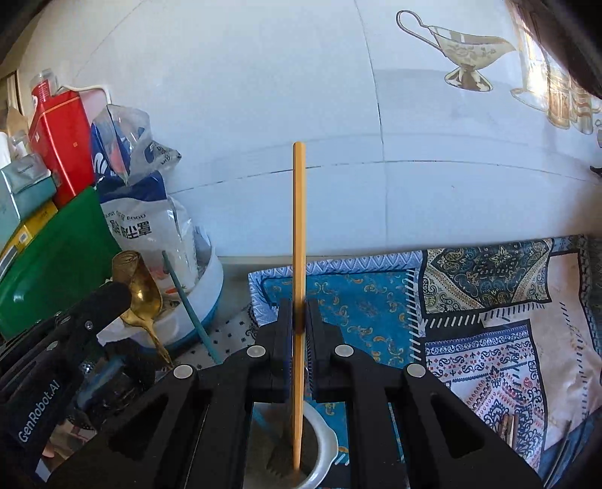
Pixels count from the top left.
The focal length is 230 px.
### depth from camera for the white tiled wall seen at (x=376, y=113)
(A) 133.5 cm
(B) 35.6 cm
(C) 18.4 cm
(D) 68.9 cm
(C) 18.4 cm

### How far is the white tiled wall seen at (x=376, y=113) to pixel (x=340, y=374)?
(A) 38.3 cm
(B) 21.5 cm
(C) 12.1 cm
(B) 21.5 cm

### The patterned blue cloth seen at (x=376, y=301): how much farther than pixel (x=172, y=280)?
(A) 15.6 cm
(B) 4.1 cm
(C) 6.3 cm
(D) 9.9 cm
(C) 6.3 cm

### How far from the camera would you say pixel (x=340, y=374) is?
(A) 7.2 cm
(B) 14.7 cm
(A) 7.2 cm

### Depth ordering question: the long tan chopstick seen at (x=298, y=233) in front of pixel (x=277, y=272) relative to the camera?
(A) No
(B) Yes
(B) Yes

### How much distance separates the camera from the white cup seen at (x=320, y=440)?
(A) 6.7 cm
(B) 11.2 cm
(B) 11.2 cm

### Which one is closer up, pixel (x=233, y=234) or pixel (x=189, y=72)?
(A) pixel (x=233, y=234)
(B) pixel (x=189, y=72)
(B) pixel (x=189, y=72)

### which one closer to camera, pixel (x=168, y=105) or pixel (x=229, y=268)?
(A) pixel (x=168, y=105)
(B) pixel (x=229, y=268)
(A) pixel (x=168, y=105)

